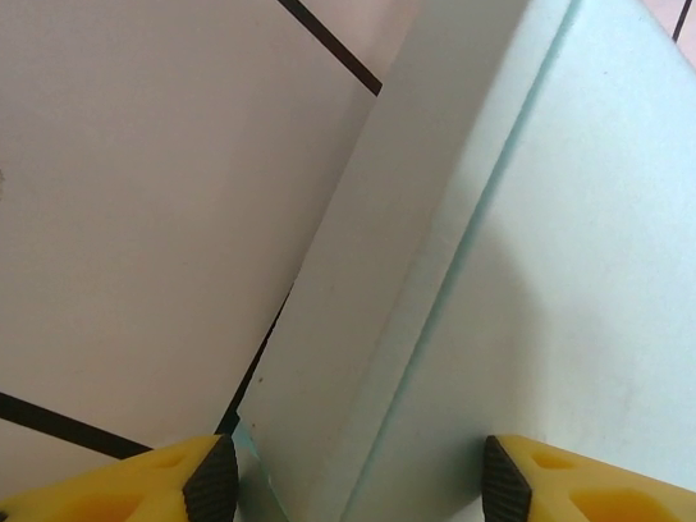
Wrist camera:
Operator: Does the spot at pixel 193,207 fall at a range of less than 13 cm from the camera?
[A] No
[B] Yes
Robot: B
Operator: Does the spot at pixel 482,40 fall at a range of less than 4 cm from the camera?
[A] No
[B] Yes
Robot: A
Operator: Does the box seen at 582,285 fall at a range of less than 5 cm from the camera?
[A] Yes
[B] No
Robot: B
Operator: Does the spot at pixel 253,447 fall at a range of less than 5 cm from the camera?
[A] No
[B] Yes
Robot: A
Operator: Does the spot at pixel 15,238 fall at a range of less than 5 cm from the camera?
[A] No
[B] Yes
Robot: A
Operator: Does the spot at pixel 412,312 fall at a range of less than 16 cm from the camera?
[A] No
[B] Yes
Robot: B
